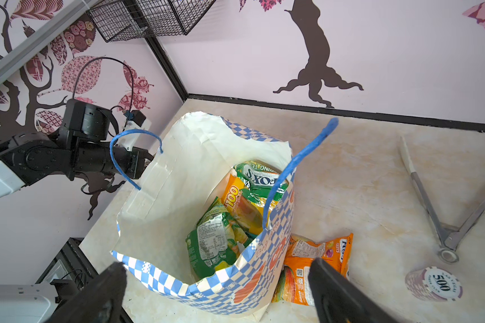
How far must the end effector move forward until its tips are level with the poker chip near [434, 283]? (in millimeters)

113 millimeters.

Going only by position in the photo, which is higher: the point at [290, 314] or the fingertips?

The fingertips.

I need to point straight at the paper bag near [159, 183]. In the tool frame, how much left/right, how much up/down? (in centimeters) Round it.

11 centimeters left / 11 centimeters down.

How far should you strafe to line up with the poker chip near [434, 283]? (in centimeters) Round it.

31 centimeters right.

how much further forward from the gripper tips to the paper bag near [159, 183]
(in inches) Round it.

10 inches.

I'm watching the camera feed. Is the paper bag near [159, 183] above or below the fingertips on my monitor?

Above.

